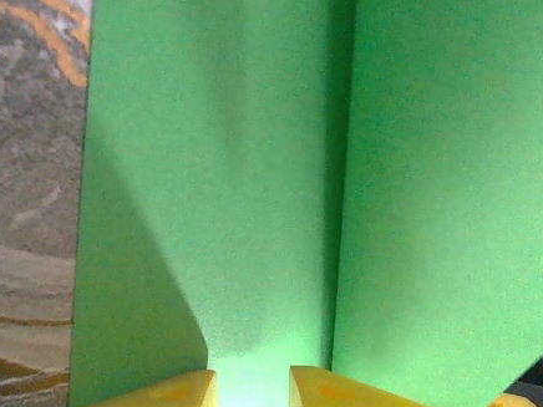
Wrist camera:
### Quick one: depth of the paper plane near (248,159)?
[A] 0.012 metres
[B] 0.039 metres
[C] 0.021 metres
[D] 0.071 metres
[D] 0.071 metres

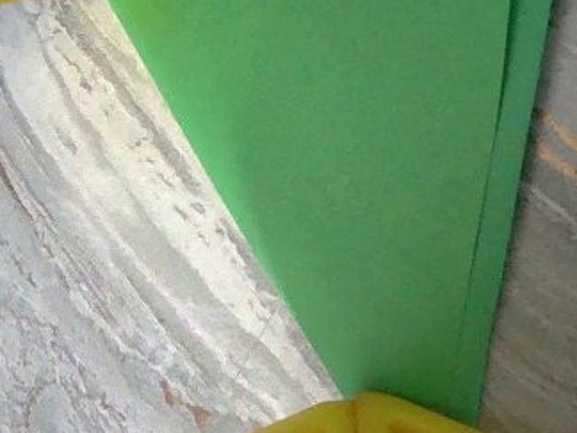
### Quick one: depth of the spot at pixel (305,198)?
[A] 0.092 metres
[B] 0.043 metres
[A] 0.092 metres

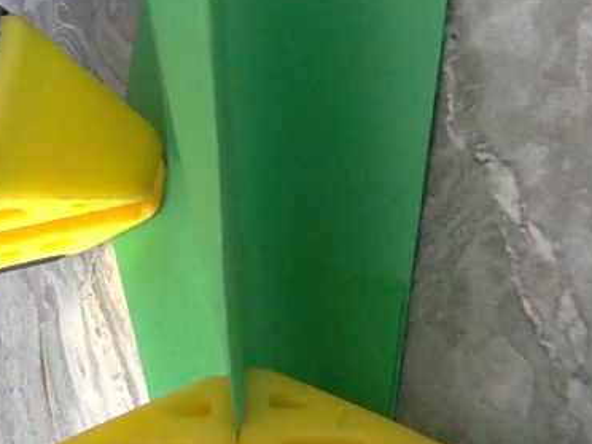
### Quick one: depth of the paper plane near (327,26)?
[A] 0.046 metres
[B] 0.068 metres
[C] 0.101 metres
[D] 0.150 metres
[C] 0.101 metres

